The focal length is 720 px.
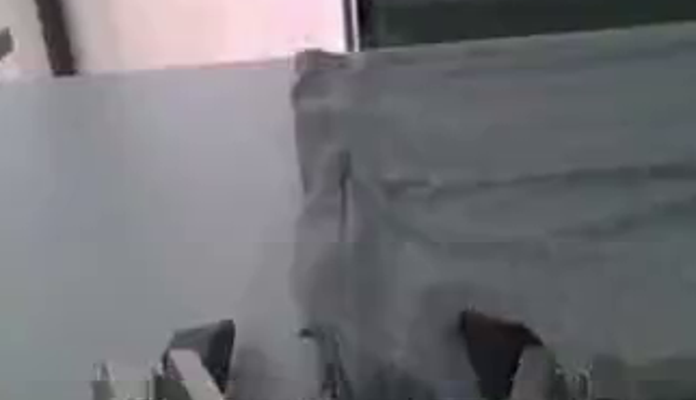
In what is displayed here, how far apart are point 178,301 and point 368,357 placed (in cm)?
8.3

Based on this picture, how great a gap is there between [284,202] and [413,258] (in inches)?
3.16

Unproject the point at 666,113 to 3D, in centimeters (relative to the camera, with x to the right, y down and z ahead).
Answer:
(15.8, -4.4, 36.4)

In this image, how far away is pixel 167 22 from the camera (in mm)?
1633

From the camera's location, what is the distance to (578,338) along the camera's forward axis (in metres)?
0.224

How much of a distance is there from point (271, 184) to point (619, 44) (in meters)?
0.260

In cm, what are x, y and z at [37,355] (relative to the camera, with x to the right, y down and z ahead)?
(-11.0, 5.5, 24.8)

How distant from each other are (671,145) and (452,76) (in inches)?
5.33

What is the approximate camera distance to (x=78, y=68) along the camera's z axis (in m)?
1.692

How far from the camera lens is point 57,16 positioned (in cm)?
161.9

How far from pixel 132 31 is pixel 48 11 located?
199mm

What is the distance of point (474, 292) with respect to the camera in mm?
250

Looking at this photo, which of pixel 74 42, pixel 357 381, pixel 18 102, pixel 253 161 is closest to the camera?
pixel 357 381

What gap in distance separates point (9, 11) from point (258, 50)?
0.606m

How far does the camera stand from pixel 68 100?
0.465 m

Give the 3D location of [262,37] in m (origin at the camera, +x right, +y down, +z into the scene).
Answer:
(-0.202, -0.382, 1.647)

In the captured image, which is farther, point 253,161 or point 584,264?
point 253,161

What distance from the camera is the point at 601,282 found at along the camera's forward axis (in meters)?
0.243

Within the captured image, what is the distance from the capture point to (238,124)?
16.20 inches

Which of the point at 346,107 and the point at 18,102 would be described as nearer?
the point at 346,107

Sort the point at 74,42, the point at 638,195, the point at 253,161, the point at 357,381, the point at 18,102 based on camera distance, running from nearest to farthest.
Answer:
the point at 357,381, the point at 638,195, the point at 253,161, the point at 18,102, the point at 74,42

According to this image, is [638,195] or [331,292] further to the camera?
[638,195]

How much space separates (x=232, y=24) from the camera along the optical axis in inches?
64.25
